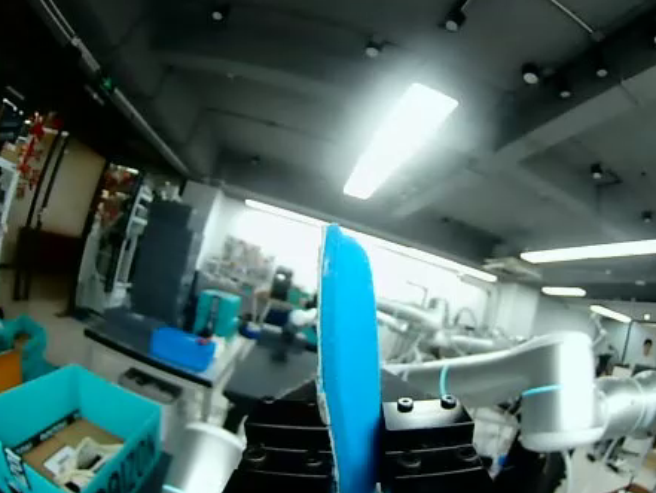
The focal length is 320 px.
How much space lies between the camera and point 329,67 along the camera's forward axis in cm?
259.7

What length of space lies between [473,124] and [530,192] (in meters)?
1.765

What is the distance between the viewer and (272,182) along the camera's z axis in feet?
20.619

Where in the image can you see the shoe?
(350, 414)

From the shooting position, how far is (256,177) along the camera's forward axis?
628.8 centimetres

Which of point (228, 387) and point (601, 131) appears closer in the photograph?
point (228, 387)

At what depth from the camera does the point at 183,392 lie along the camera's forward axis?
5.179 feet

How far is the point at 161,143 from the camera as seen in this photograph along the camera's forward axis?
440.6cm

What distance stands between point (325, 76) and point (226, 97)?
6.442ft

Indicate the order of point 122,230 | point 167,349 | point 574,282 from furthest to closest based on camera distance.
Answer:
point 574,282 > point 122,230 > point 167,349

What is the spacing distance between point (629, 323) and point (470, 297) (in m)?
4.227

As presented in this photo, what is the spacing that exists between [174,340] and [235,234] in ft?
17.803

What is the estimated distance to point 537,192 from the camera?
12.049ft

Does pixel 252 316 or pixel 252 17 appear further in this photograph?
pixel 252 316

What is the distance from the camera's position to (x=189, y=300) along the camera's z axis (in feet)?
6.278

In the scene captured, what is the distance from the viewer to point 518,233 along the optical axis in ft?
17.727

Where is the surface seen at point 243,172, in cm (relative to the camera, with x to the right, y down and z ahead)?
(-178.7, -155.1, 629.3)

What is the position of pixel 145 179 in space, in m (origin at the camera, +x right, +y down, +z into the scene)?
(-2.396, -0.882, 3.531)
